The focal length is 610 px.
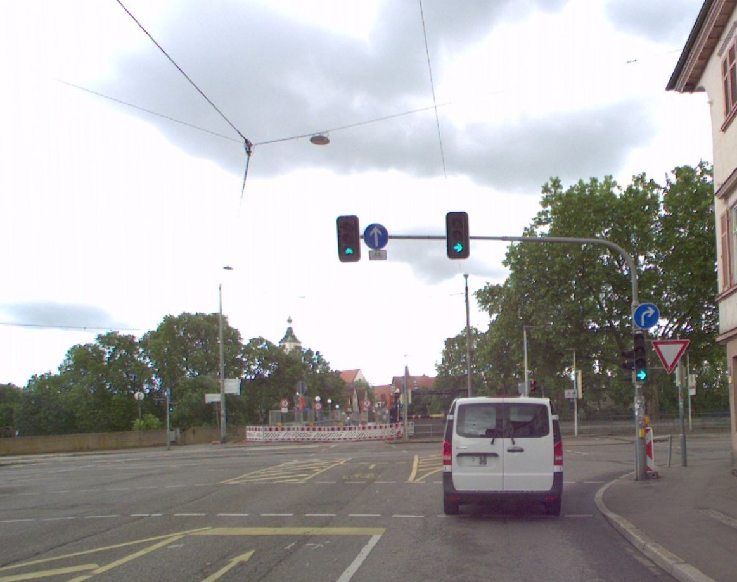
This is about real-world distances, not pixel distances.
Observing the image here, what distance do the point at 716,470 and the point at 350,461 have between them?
12130 mm

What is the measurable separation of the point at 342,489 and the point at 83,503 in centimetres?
477

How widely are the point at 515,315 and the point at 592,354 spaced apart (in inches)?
585

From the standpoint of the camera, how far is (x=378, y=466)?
17932 mm

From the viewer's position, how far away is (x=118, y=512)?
10.6 meters

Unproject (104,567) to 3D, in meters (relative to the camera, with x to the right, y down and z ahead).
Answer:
(-2.66, 2.82, 6.47)

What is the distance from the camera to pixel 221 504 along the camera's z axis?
1092cm

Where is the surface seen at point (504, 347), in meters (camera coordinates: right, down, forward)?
(9.95, 3.97, 43.77)

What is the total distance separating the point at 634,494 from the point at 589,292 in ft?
104

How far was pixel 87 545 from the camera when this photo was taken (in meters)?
7.83

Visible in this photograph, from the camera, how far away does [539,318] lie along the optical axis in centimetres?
3826

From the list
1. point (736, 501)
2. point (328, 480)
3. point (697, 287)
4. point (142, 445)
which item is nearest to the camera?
point (736, 501)

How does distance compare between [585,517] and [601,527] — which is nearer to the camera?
[601,527]

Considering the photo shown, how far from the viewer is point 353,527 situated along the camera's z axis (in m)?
8.16

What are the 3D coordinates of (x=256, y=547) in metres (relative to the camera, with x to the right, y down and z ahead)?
(-1.32, 3.01, 7.25)

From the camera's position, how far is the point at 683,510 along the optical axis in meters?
8.12

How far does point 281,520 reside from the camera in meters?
9.00

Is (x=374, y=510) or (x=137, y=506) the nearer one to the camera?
(x=374, y=510)

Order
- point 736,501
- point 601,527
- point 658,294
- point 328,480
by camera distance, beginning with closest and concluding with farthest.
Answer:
point 601,527 → point 736,501 → point 328,480 → point 658,294

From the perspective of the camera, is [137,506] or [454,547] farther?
[137,506]

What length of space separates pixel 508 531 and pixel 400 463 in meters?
11.5

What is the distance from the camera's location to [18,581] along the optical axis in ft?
20.1

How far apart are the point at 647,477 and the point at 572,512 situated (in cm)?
578
